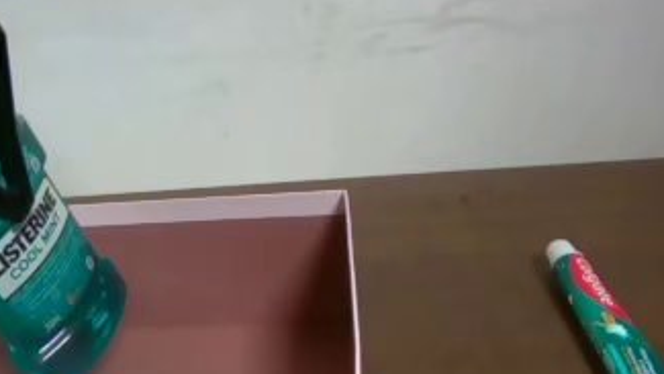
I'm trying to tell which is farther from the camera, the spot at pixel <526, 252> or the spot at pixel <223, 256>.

Between the spot at pixel <526, 252> and the spot at pixel <223, 256>, the object deeper in the scene is the spot at pixel <526, 252>.

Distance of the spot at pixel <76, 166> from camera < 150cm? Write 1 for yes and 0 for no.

1

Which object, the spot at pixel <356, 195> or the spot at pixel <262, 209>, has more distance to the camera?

Of the spot at pixel <356, 195> and the spot at pixel <262, 209>, the one with the larger depth is the spot at pixel <356, 195>.

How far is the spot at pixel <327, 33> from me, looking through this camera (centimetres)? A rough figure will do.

Looking through the camera, the spot at pixel <327, 33> is about 58cm away.

